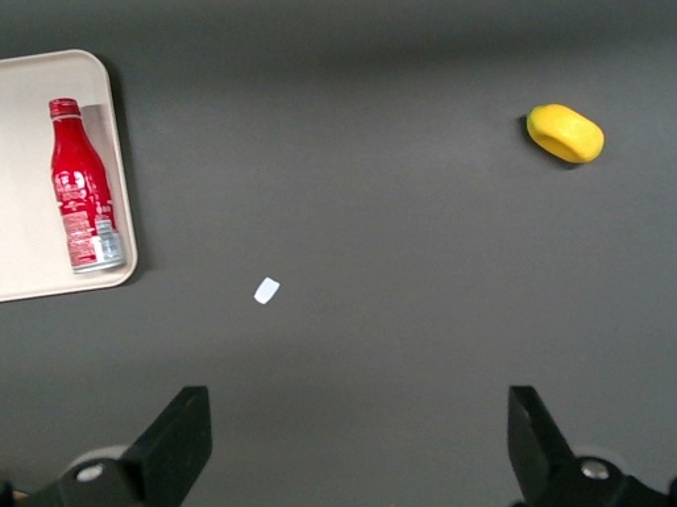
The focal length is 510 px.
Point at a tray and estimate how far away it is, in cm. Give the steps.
Location: (12, 240)
Edge pixels: (17, 58), (49, 293)
Apparent span = sqrt((49 - 17)**2 + (293 - 58)**2) = 237 px
True span ~ 27.1 cm
Depth = focal length * true span / apparent span = 510 * 27.1 / 237 = 58.3 cm
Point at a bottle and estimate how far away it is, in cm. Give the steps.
Location: (79, 178)
Edge pixels: (62, 97), (99, 268)
Apparent span = sqrt((99 - 62)**2 + (268 - 97)**2) = 175 px
True span ~ 19.3 cm
Depth = focal length * true span / apparent span = 510 * 19.3 / 175 = 56.2 cm
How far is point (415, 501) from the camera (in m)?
0.598
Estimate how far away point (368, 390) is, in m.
0.592
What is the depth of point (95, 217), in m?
0.557
